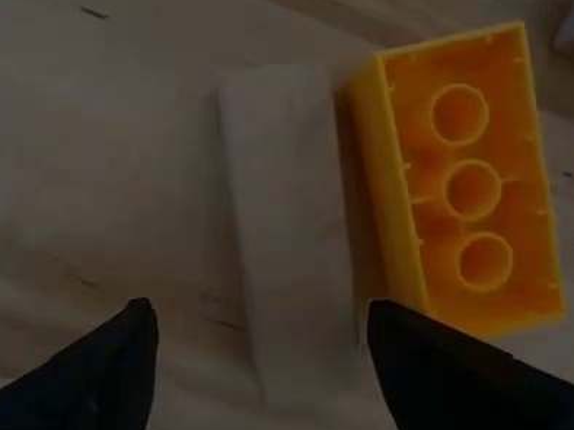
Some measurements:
Prompt: Is the statement 'the yellow three-stud brick located at x=471, y=182 is to the left of the gripper, as the camera sees it' true or false?
Options: true | false
Response: false

Prompt: Suppose the planner mirrors the frame horizontally. Which side, right or left, holds the yellow three-stud brick located at x=471, y=182?
Options: right | left
Response: left

Prompt: In a NumPy image array indexed as img[row, col] with row 0 at the top, is the row index of the tan wooden block located at x=287, y=248 smaller than that of the yellow three-stud brick located at x=471, y=182?
Options: no | yes
Response: no

Prompt: Turn the image a quarter turn counterclockwise. Which of the yellow three-stud brick located at x=471, y=182 or the tan wooden block located at x=287, y=248 would then be further right?
Options: the yellow three-stud brick | the tan wooden block
Response: the tan wooden block

